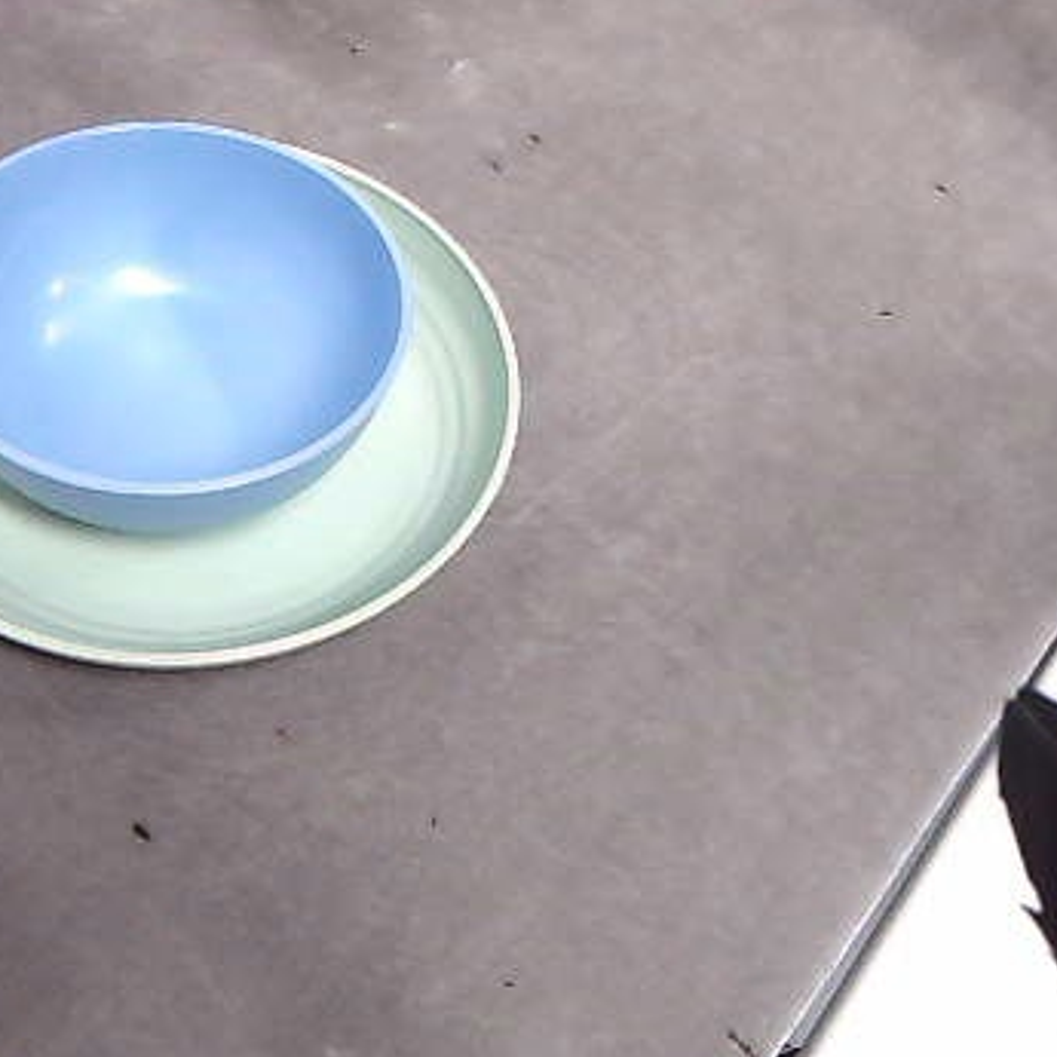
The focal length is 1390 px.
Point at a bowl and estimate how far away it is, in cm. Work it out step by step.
Position in the image: (151, 323)
Opposite edges: (1, 161), (318, 477)
Size in the image = √((318 - 1)² + (477 - 161)²) = 448 px
Real size ≈ 13.2 cm
Depth = focal length · real size / size in the image = 1390 · 13.2 / 448 = 41.0 cm
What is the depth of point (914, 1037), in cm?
35.5
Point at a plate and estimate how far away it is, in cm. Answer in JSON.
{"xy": [427, 445], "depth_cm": 43.1}
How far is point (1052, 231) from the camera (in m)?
0.556
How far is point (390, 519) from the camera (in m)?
0.412
